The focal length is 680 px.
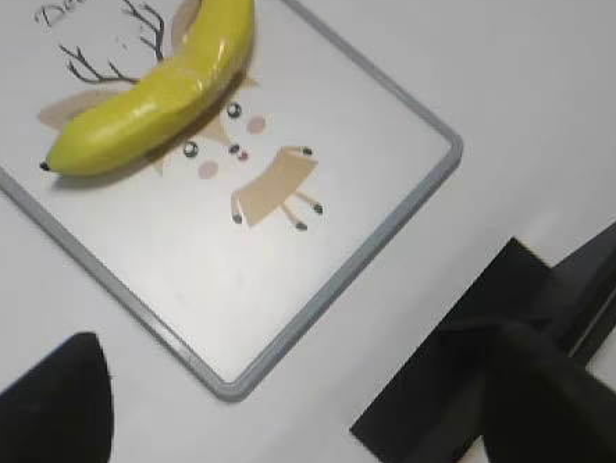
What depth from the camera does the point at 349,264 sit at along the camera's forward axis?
1.347 ft

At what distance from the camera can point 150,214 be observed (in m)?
0.411

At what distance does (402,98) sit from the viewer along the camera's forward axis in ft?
1.478

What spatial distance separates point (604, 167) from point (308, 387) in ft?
0.812

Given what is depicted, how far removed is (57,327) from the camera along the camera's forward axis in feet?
1.276

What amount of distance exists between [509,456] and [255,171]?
335 mm

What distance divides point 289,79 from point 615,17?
24.7 centimetres

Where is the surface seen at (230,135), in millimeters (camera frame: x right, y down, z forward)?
(-49, -61, 432)

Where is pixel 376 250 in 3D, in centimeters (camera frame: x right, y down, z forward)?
(4.2, 1.2, 41.8)

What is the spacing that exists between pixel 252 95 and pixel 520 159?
182 millimetres

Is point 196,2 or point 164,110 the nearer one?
point 164,110

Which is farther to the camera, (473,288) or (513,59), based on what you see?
(513,59)

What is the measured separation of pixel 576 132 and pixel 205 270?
10.48 inches

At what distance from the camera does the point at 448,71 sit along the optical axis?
470 millimetres

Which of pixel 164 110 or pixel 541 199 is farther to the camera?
pixel 541 199

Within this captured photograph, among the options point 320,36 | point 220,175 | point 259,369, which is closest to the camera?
point 259,369

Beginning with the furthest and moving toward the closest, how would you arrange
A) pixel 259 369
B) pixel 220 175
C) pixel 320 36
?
1. pixel 320 36
2. pixel 220 175
3. pixel 259 369

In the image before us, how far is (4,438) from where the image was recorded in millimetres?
84

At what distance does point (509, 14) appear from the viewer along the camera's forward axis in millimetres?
491

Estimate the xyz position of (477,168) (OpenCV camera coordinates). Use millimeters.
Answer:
(111, -41, 448)

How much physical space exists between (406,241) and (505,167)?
8.7 cm

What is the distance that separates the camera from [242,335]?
1.284 ft

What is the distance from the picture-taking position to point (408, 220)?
16.96 inches
